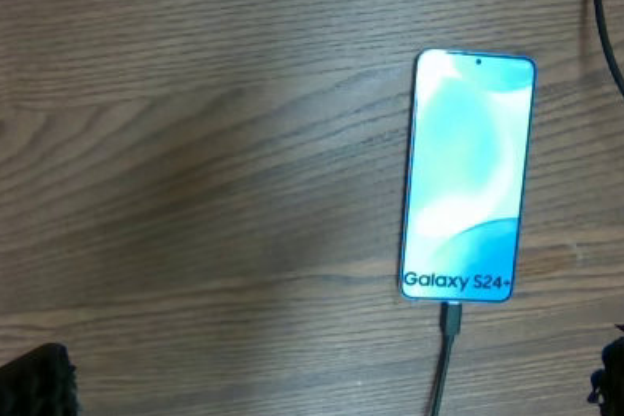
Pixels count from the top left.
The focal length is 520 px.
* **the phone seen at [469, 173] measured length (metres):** 0.16
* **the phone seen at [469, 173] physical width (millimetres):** 74
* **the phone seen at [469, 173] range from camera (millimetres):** 326
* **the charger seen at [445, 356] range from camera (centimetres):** 35
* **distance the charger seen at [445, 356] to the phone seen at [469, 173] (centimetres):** 12
